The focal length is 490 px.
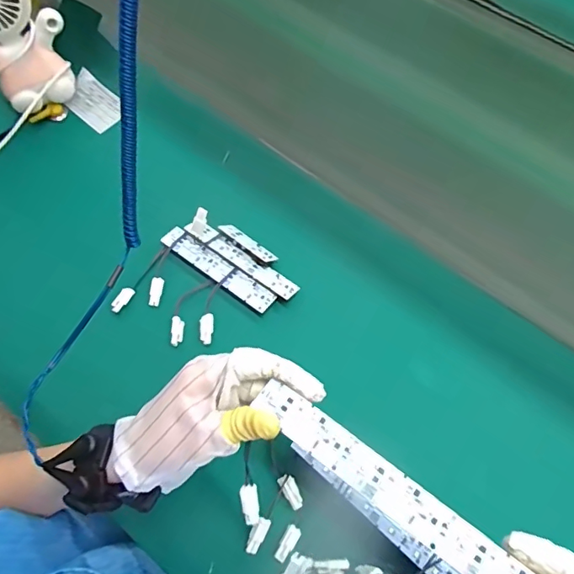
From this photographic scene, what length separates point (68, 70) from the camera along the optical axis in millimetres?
573

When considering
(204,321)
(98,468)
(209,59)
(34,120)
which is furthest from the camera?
(209,59)

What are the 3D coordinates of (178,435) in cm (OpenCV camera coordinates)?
(-6.6, 9.0, 29.8)

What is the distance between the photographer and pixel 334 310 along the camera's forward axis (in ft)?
2.147

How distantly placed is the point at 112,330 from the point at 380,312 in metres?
0.336

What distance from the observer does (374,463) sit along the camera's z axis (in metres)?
0.282

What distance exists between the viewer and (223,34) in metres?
0.741

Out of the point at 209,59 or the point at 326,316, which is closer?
the point at 326,316

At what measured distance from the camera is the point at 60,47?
55.4cm

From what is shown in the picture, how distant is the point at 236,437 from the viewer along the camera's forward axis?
29.2 cm

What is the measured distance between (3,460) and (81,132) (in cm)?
40.6

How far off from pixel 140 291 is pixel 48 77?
291mm

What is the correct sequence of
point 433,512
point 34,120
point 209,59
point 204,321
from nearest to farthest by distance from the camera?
point 433,512 → point 204,321 → point 34,120 → point 209,59

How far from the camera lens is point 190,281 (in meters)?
0.486

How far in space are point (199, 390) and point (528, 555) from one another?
0.203 meters

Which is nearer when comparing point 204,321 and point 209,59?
point 204,321

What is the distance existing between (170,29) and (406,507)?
677mm

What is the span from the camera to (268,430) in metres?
0.277

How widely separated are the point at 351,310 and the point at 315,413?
1.210ft

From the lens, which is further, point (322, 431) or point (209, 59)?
point (209, 59)

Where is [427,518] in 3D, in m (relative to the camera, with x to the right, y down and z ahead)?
(0.076, 0.126, 0.270)

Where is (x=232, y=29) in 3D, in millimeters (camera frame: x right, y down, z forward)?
(-82, -387, 744)

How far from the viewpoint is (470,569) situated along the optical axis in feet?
0.853
